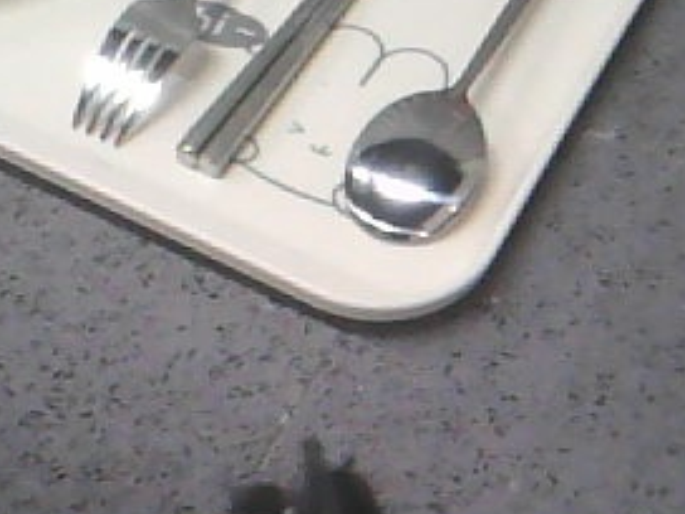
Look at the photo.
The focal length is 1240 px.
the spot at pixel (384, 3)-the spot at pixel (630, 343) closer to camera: spot at pixel (630, 343)
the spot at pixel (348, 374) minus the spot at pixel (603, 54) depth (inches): -2
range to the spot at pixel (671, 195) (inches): 14
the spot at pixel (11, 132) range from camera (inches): 14
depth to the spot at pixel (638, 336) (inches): 13
